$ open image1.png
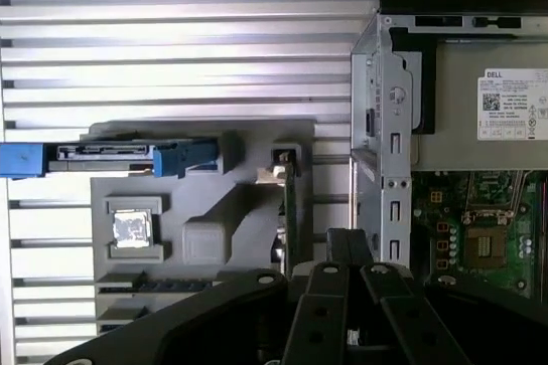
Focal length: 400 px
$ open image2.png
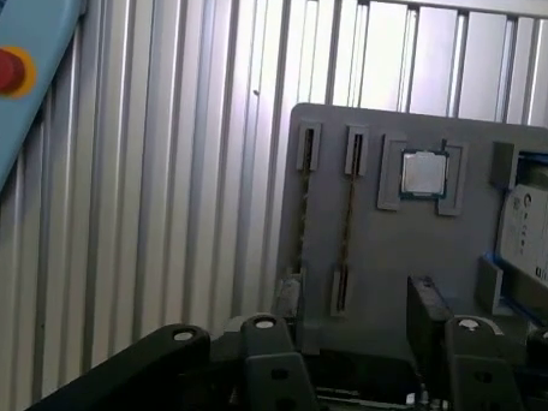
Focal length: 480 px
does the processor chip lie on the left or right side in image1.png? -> left
